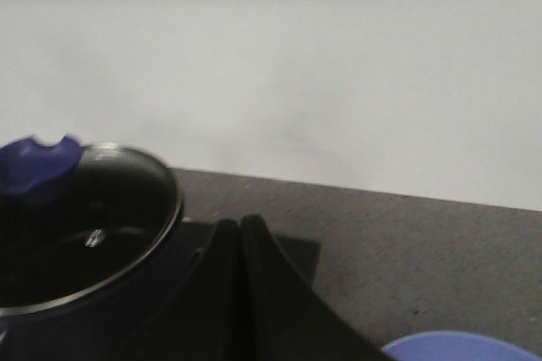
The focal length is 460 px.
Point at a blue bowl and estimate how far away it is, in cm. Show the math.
Location: (440, 345)
Edge pixels: (385, 346), (516, 346)
Size in pixels = 516 - 385 = 131 px
Real size ≈ 8.0 cm
Depth = focal length × real size / size in pixels = 460 × 8.0 / 131 = 28.1 cm
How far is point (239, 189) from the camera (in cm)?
56.4
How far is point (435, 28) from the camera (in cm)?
46.1
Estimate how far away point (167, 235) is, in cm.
28.7
